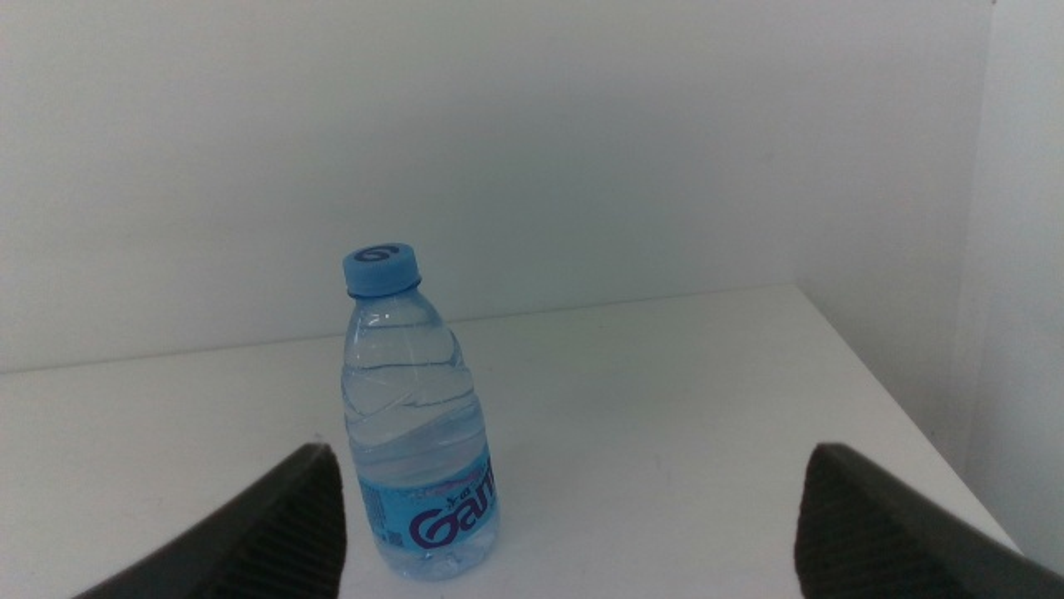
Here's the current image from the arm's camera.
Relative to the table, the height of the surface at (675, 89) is 17.9 centimeters.
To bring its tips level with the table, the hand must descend 18.5 centimeters.
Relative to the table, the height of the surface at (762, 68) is 18.7 centimeters.
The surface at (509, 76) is 20.4 centimeters above the table.
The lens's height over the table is 26.0 centimeters.
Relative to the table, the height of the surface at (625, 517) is 0.0 centimeters.
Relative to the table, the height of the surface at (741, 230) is 5.6 centimeters.
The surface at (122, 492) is 0.0 centimeters above the table.
